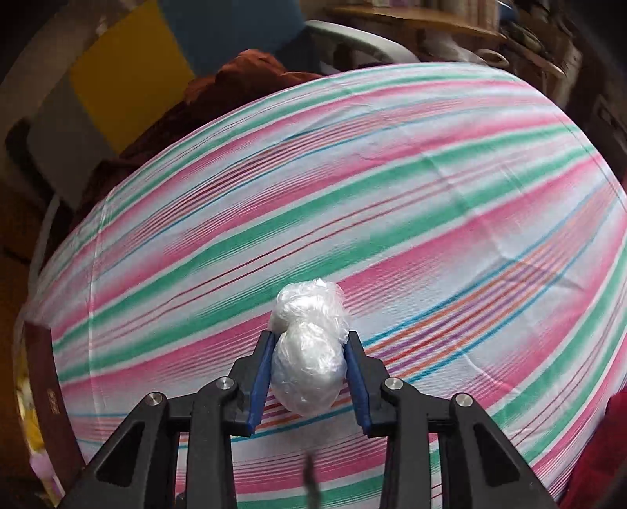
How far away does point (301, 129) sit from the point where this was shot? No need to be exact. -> 0.20 m
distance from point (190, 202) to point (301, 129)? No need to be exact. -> 0.12 m
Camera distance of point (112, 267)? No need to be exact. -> 0.19 m
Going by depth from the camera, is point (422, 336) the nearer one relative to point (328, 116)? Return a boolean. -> true
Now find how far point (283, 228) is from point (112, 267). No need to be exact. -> 0.19 m
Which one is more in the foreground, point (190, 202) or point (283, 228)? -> point (283, 228)
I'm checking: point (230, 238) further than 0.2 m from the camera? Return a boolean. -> false
